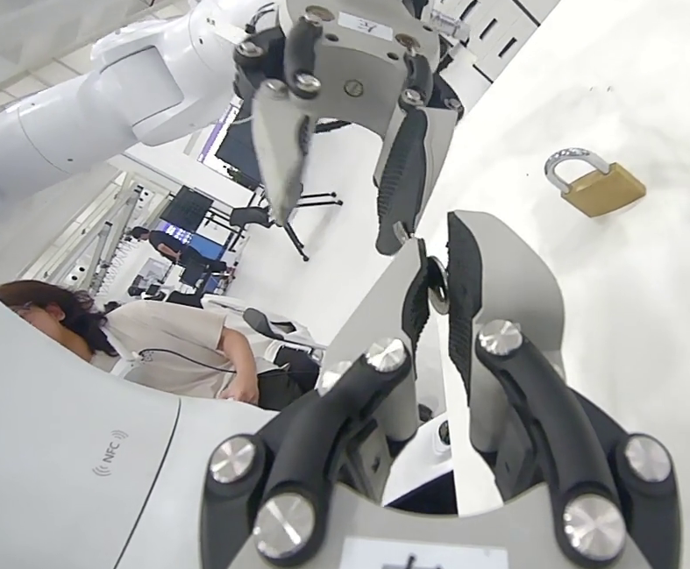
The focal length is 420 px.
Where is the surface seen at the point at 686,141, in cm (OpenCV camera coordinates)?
(20.6, -8.5, 21.2)

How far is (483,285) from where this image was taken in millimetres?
94

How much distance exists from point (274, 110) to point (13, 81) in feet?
19.810

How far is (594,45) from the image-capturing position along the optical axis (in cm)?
33.3

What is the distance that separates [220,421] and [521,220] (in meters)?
0.350

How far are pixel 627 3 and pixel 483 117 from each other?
0.202 metres

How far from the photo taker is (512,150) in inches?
15.65

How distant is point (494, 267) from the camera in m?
0.096

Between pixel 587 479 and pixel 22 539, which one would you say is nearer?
pixel 587 479

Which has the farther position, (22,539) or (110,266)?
(110,266)

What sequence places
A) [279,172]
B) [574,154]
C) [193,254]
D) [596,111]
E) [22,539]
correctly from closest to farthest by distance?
1. [279,172]
2. [574,154]
3. [596,111]
4. [22,539]
5. [193,254]

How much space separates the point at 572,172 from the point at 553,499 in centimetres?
30.6

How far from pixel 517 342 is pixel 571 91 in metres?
0.366

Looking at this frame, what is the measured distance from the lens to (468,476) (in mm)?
287

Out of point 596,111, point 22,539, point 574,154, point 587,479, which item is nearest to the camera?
point 587,479

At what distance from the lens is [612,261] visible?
0.235 m

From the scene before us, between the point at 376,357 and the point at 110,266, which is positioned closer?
the point at 376,357

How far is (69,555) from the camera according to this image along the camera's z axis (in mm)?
359

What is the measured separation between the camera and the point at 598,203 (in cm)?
25.0

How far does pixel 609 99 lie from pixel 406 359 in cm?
32.4

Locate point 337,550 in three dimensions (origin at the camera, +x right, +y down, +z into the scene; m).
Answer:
(-0.001, 0.036, 0.061)

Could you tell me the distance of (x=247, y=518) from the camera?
0.070 meters

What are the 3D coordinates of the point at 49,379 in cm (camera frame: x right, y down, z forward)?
(-24.8, 8.0, 40.4)
